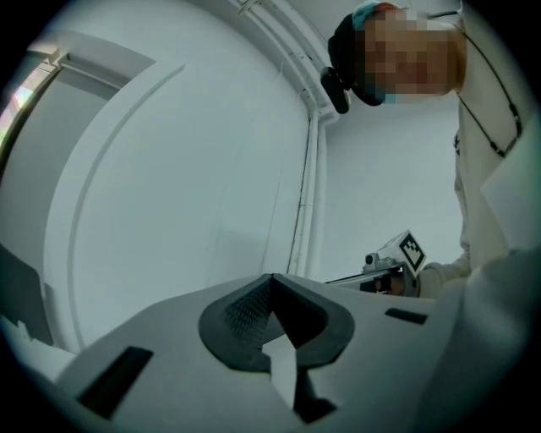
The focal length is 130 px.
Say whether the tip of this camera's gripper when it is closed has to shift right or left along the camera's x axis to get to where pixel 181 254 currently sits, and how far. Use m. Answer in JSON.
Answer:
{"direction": "left", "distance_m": 0.304}

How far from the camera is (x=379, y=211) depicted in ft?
2.648

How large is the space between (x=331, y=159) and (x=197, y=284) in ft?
4.832

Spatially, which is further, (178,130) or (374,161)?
(374,161)

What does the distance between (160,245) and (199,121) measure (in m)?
0.484

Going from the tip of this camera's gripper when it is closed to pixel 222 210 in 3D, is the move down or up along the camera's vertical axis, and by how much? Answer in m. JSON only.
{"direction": "up", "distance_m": 0.069}

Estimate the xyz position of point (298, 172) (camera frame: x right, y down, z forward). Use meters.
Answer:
(0.214, -0.315, 0.934)

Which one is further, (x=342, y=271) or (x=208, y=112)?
(x=342, y=271)

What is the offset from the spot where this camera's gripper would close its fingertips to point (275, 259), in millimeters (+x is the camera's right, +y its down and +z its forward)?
(17, 203, 589)

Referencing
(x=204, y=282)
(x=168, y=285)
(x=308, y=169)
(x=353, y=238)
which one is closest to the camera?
(x=168, y=285)

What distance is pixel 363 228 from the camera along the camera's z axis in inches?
33.26

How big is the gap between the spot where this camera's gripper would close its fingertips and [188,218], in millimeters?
401

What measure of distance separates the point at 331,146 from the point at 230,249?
4.762 feet

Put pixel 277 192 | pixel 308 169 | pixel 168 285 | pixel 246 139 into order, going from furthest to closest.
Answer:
pixel 308 169, pixel 277 192, pixel 246 139, pixel 168 285

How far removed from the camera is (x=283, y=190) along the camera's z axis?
0.784 meters

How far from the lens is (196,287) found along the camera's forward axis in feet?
1.259

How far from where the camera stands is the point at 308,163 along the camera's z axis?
101.1cm

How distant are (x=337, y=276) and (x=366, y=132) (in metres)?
1.469

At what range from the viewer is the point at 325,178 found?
1120mm

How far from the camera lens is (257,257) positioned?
605mm

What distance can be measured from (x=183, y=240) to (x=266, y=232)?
39.3 cm

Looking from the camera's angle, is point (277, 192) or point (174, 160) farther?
point (277, 192)

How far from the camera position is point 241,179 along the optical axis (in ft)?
1.820

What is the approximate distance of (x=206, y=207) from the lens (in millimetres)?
438

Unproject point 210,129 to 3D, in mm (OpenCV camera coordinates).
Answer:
(-250, -349, 441)

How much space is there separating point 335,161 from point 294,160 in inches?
22.56

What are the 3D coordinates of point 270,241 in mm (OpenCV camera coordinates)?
(1, 148, 680)
